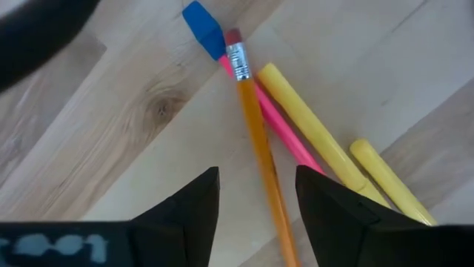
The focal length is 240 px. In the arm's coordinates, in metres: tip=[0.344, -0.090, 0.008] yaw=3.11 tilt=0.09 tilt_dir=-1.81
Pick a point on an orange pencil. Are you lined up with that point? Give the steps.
Orange pencil: at (255, 127)
Spot straight below the gripper: (258, 168)
Error right in the image ≈ -0.002 m
Error up in the image ≈ 0.021 m
Image right, in the arm's axes = (cos(yaw), sin(yaw)) = (cos(3.11), sin(3.11)) = (-1.000, 0.032)
Image up, in the arm's axes = (-sin(yaw), cos(yaw)) = (-0.032, -1.000)
Move = error right × image right + error up × image up = -0.002 × (-1.000, 0.032) + 0.021 × (-0.032, -1.000) = (0.001, -0.021) m
Target = tip + move = (0.344, -0.090) + (0.001, -0.021) = (0.345, -0.111) m
Distance to move = √(0.001² + (-0.021)²) = 0.021 m
Lined up (within 0.02 m)? 0.021 ≥ 0.02, so no
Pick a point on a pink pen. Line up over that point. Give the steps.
Pink pen: at (278, 130)
Spot straight below the gripper: (258, 168)
Error right in the image ≈ 0.009 m
Error up in the image ≈ 0.019 m
Image right, in the arm's axes = (cos(yaw), sin(yaw)) = (cos(3.11), sin(3.11)) = (-1.000, 0.032)
Image up, in the arm's axes = (-sin(yaw), cos(yaw)) = (-0.032, -1.000)
Move = error right × image right + error up × image up = 0.009 × (-1.000, 0.032) + 0.019 × (-0.032, -1.000) = (-0.010, -0.019) m
Target = tip + move = (0.344, -0.090) + (-0.010, -0.019) = (0.334, -0.109) m
Distance to move = √((-0.010)² + (-0.019)²) = 0.021 m
Lined up to begin with (within 0.02 m)? 0.021 ≥ 0.02, so no
